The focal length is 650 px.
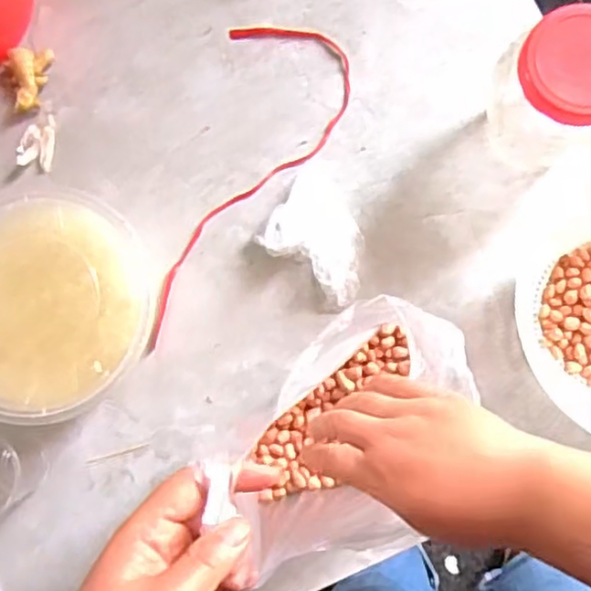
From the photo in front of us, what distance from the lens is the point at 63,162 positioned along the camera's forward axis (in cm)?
63.0

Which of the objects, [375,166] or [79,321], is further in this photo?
[375,166]

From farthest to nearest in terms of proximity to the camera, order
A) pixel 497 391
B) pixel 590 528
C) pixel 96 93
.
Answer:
pixel 96 93 > pixel 497 391 > pixel 590 528

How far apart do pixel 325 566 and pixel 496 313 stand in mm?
271

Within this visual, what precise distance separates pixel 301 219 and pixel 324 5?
0.218 meters

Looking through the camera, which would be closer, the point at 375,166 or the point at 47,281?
the point at 47,281

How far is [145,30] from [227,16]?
8.2cm

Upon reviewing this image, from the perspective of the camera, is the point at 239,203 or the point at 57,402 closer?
the point at 57,402

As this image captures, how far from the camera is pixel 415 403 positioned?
38.6cm

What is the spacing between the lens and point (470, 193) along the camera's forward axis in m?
0.597

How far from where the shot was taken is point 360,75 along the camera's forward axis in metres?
0.615

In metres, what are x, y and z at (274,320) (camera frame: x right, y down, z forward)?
(-0.019, 0.023, 0.599)

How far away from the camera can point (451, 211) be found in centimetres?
59.9

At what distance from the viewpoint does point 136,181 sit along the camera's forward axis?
2.027ft

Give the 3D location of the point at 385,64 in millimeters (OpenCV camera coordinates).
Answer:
(87, -222, 615)

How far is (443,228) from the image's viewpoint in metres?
0.596

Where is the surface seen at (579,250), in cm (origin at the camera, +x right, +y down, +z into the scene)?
(25.4, -4.0, 57.3)

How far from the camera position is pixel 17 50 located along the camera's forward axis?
0.624 metres

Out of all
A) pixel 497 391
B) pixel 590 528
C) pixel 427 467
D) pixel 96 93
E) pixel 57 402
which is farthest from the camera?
pixel 96 93

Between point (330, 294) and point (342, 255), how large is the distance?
1.48 inches

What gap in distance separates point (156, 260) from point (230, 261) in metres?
0.069

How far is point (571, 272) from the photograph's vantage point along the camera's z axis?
0.568 m

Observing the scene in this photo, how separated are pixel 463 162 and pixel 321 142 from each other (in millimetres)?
134
